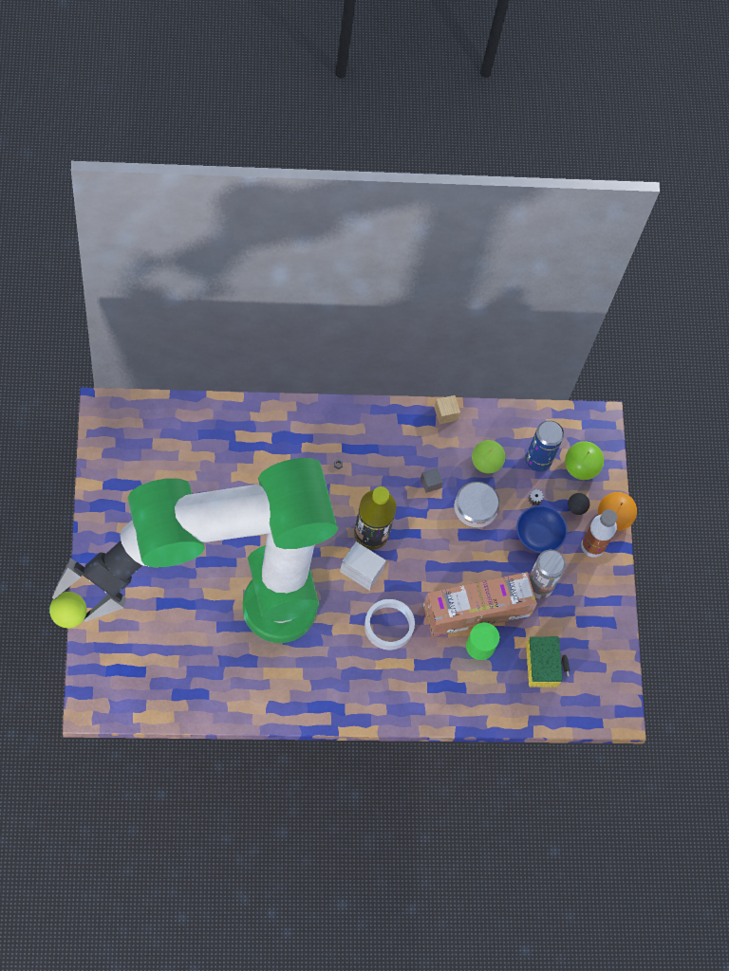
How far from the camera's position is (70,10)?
16.003 ft

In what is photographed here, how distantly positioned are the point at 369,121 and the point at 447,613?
1798 mm

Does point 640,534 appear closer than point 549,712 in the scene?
No

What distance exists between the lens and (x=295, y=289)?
12.647ft

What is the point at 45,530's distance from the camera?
4.32 meters

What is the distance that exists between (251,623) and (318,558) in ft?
0.64

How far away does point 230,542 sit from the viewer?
356.2cm

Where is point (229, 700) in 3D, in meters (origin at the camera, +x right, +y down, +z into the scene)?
(-0.248, 0.394, 3.444)

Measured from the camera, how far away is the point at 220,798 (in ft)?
13.52

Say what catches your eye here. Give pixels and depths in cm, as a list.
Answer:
- ball (578, 503): 361.0 cm
- bottle (375, 518): 344.8 cm

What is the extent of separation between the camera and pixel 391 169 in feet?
15.67

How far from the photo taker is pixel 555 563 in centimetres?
345.8

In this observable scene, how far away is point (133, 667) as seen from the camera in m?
3.45

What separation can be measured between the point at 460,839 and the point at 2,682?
1073 millimetres

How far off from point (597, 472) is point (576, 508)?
85 millimetres

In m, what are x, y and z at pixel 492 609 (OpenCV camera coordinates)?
(0.236, 0.229, 3.479)

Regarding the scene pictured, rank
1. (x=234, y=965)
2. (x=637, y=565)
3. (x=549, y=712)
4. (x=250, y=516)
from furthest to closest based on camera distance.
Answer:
1. (x=637, y=565)
2. (x=234, y=965)
3. (x=549, y=712)
4. (x=250, y=516)

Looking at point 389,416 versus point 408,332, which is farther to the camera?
point 408,332
